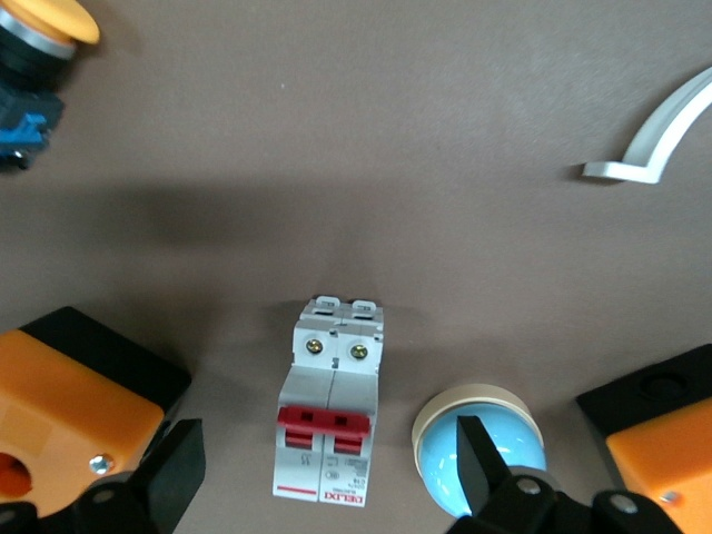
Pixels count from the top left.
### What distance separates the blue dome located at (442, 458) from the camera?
Depth: 194 millimeters.

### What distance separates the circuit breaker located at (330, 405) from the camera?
Depth: 155 millimeters.

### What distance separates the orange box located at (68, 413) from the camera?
Depth: 171 millimeters.

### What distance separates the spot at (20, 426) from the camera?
Depth: 166 millimeters.

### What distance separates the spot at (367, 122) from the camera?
Depth: 188 millimeters.

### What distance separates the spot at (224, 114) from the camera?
Depth: 191 millimeters.

